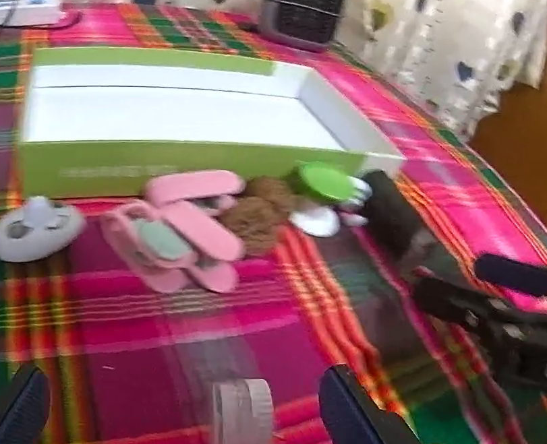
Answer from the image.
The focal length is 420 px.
Query: Compute the depth of pixel (x=342, y=226) in camera coordinates. Use centimeters. Round it. Leave out the unit.
Result: 25
Query: Compute the depth of pixel (x=251, y=395) in camera coordinates. Use centimeters. Round it. Leave out the unit.
Result: 13
Query: Compute the depth of pixel (x=328, y=154) in camera coordinates. Use centimeters. Round it. Leave out the unit.
Result: 24
Query: Compute the depth of pixel (x=317, y=252) in camera coordinates. Use centimeters. Round it. Leave out the unit.
Result: 23
Query: Compute the depth of pixel (x=370, y=206) in camera coordinates. Use centimeters. Round it. Leave out the unit.
Result: 26
Query: Compute the depth of pixel (x=248, y=408) in camera coordinates. Use centimeters. Round it. Leave out the unit.
Result: 12
Query: If I'm looking through this camera, how far away is pixel (x=198, y=111)? Use centimeters. Round it. Leave out the unit.
Result: 31
